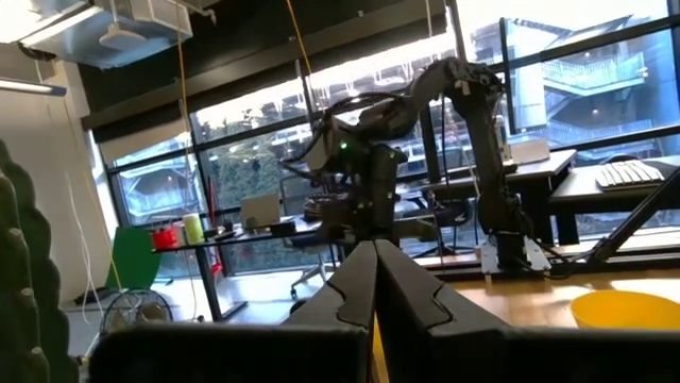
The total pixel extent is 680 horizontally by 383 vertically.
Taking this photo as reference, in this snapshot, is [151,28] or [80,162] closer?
[151,28]

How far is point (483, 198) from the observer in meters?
0.70

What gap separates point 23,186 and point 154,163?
13.211 ft

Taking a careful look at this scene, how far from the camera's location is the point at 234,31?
3232 mm

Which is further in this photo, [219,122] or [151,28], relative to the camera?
[219,122]

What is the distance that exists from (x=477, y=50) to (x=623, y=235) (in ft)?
8.99

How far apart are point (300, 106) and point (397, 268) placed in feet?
11.25

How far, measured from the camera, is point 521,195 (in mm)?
1093

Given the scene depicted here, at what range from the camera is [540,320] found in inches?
21.05

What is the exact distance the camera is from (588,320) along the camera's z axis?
465 mm

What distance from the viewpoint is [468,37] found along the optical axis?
2.95m

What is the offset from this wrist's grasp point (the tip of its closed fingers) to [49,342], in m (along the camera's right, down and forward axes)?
(-0.175, 0.064, 0.082)

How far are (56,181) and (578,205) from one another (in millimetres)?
4277

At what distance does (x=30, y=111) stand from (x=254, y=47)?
88.62 inches

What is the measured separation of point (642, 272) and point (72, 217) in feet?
14.25

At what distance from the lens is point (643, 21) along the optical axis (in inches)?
102.74

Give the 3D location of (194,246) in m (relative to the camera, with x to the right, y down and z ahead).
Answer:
(-1.030, 0.355, 2.381)

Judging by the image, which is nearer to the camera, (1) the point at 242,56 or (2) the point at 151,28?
(2) the point at 151,28

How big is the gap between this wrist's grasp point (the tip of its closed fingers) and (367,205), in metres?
0.35

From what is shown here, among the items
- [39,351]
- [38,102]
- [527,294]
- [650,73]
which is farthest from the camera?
[38,102]

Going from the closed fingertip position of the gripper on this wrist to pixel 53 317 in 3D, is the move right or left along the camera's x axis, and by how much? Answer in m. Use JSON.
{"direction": "left", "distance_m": 0.180}

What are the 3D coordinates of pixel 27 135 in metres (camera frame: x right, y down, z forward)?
(-3.009, -0.565, 3.241)

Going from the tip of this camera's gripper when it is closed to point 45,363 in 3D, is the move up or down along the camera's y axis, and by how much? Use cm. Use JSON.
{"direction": "down", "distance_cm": 7.1}

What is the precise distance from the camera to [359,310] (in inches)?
2.44

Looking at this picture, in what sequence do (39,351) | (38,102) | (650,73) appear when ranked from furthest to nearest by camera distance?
1. (38,102)
2. (650,73)
3. (39,351)

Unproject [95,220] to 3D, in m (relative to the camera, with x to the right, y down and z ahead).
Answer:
(-2.613, 0.270, 3.587)

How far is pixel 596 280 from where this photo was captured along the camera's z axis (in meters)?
0.62
